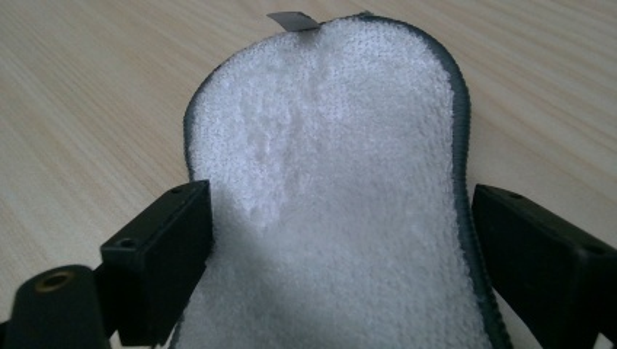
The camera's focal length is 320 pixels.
(1) Seen from the camera, which is farther off, the spot at (185, 230) or the wooden table at pixel (95, 95)?
a) the wooden table at pixel (95, 95) b) the spot at (185, 230)
Solution: a) the wooden table at pixel (95, 95)
(2) What's the range from the camera to the white insole at pixel (328, 182)?
a) 9 cm b) 15 cm
Solution: a) 9 cm
(3) Work out whether the spot at (504, 41) or the spot at (316, 323) is the more distant one.
a) the spot at (504, 41) b) the spot at (316, 323)
Solution: a) the spot at (504, 41)
(4) Can you tell how far the spot at (349, 252) is from the camera?
a) 19 cm b) 4 cm c) 9 cm
Solution: c) 9 cm
(5) Identify whichever of the spot at (531, 133) and the spot at (400, 309) lies farther from the camera.
a) the spot at (531, 133) b) the spot at (400, 309)
Solution: a) the spot at (531, 133)
(6) How much is the distance from the spot at (504, 41) to the white insole at pixel (328, 182)?
a) 2 cm b) 6 cm c) 4 cm d) 10 cm
Solution: d) 10 cm
(7) depth of the spot at (70, 199)
a) 27 cm b) 18 cm c) 12 cm
Solution: c) 12 cm
